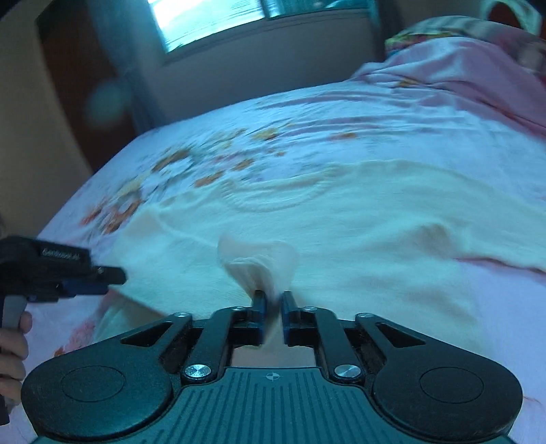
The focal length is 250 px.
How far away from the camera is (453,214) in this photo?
23.3cm

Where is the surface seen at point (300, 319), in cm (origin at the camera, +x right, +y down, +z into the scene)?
(1.1, 3.2, 9.6)

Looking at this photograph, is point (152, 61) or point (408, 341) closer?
point (408, 341)

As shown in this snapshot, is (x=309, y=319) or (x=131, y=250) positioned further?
(x=131, y=250)

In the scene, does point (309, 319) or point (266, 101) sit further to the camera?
point (266, 101)

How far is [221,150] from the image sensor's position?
0.558 m

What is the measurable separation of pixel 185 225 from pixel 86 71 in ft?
7.856

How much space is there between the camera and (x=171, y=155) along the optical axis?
0.676 m

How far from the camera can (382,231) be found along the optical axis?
0.797ft

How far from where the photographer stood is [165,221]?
361mm

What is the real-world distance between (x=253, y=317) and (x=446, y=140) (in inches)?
18.26

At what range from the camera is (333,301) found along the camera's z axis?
20.2 cm

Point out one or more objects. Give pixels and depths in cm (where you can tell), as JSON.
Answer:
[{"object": "bright window", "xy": [218, 20]}, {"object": "cream sweater", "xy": [358, 239], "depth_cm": 24.6}, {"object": "rumpled pink blanket", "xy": [460, 79], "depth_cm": 43.5}]

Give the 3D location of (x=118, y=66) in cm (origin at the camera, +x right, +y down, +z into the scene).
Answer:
(-120.1, -131.8, 137.4)

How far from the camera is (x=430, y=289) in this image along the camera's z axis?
179 millimetres

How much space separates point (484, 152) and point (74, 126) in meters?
2.986

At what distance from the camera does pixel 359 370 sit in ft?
0.185

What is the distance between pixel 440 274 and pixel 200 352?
20.4cm
